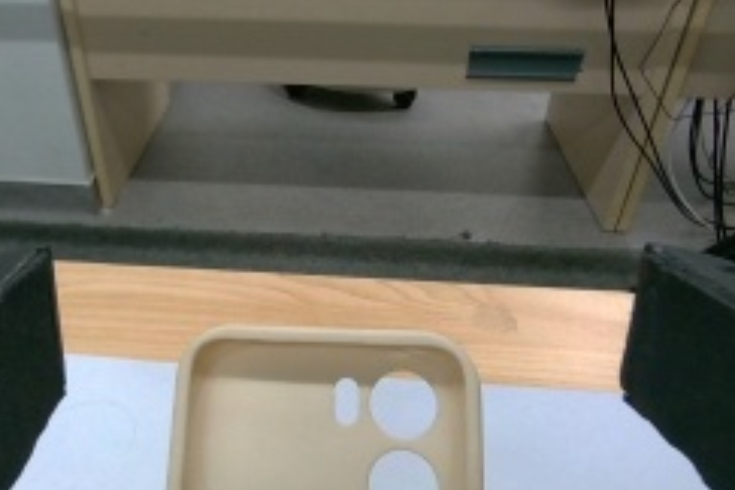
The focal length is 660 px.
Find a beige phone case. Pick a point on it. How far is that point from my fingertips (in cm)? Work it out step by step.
Where the fingertips would meet: pixel (337, 270), depth ≈ 11.2 cm
Beige phone case: pixel (322, 470), depth ≈ 17.8 cm
Forward = object depth - fingertip depth = 17.8 - 11.2 = 6.6 cm
Right of the fingertips ≈ 0.1 cm
Down from the fingertips ≈ 5.8 cm
Straight-line distance = √(forward² + right² + down²) = √(6.6² + 0.1² + 5.8²) = 8.8 cm
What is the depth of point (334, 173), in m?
1.70
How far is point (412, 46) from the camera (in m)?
1.27
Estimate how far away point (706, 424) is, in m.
0.08
